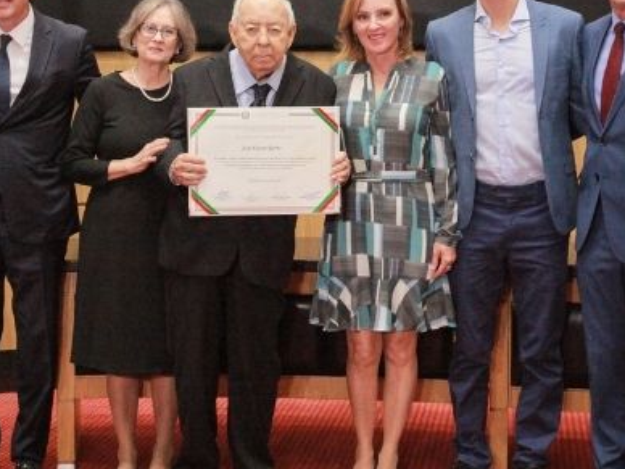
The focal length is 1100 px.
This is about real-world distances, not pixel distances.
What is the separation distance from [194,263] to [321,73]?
21.3 inches

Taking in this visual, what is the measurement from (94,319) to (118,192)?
32 centimetres

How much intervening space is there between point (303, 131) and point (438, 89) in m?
0.34

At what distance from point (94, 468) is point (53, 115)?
974mm

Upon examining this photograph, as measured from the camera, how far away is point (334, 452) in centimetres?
319

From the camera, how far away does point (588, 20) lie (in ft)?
12.5

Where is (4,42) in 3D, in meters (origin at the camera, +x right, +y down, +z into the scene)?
(-0.76, -0.47, 2.70)

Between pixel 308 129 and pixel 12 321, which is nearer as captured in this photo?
pixel 308 129

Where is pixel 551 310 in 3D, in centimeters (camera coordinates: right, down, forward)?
(56, 18, 261)

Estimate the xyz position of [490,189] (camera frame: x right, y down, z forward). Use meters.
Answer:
(0.42, -0.11, 2.59)

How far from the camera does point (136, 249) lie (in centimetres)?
268

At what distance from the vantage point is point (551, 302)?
2606 mm

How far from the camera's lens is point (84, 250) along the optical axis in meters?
2.71

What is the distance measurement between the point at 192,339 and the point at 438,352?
69cm

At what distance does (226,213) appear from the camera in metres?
2.48

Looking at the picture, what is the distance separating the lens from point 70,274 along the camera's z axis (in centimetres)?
286

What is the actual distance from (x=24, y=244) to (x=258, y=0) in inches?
33.1

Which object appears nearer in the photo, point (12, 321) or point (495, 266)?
point (495, 266)

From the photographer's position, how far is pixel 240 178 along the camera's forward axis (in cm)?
248

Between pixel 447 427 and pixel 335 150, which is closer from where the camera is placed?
pixel 335 150

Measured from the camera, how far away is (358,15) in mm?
2585
